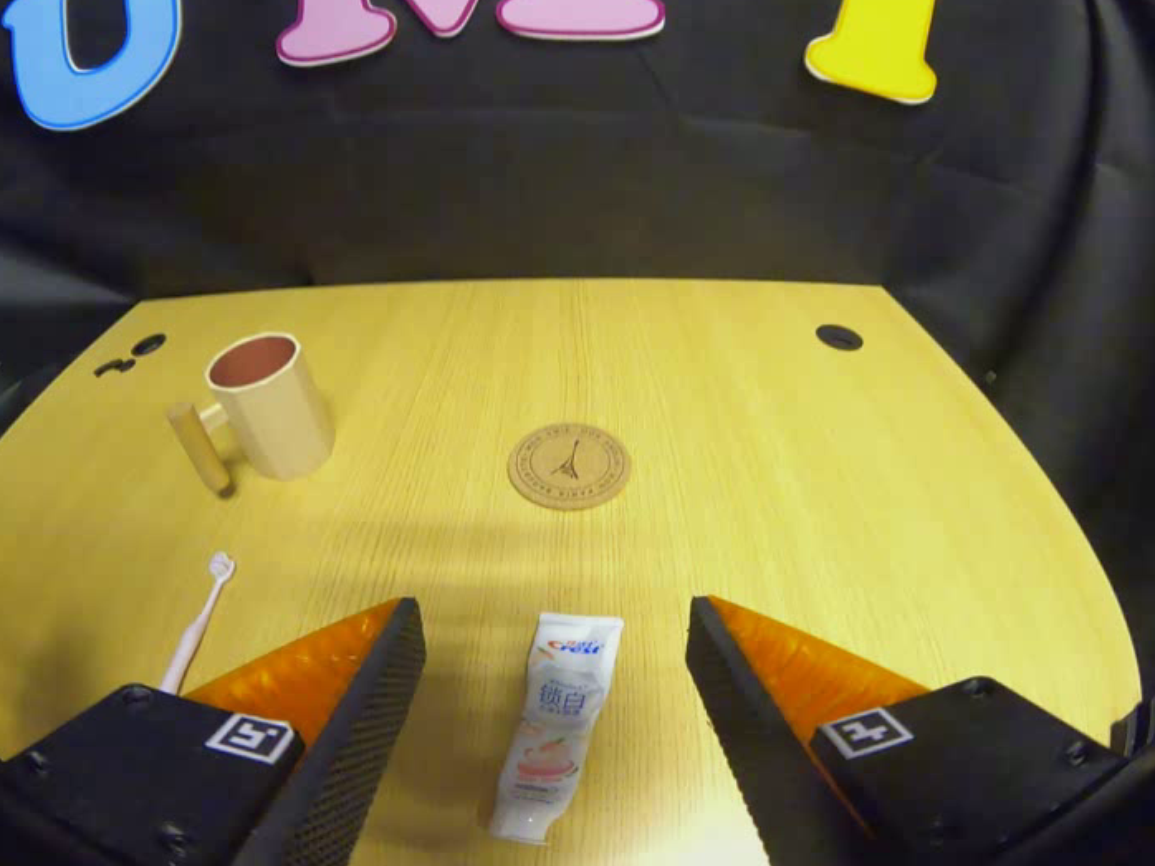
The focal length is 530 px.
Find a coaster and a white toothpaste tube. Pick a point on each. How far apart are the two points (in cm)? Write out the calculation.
Coaster: at (571, 464), depth: about 38.8 cm
White toothpaste tube: at (579, 638), depth: about 21.4 cm
Difference in the image plane: about 6.1 cm
Depth difference = 38.8 - 21.4 = 17.4 cm
Total distance = sqrt(difference in the image plane^2 + depth difference^2) = sqrt(6.1^2 + 17.4^2) = 18.4 cm
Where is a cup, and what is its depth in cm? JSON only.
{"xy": [270, 406], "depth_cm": 33.0}
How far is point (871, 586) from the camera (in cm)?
27.5
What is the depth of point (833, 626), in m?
0.256
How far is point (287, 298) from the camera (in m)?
0.629
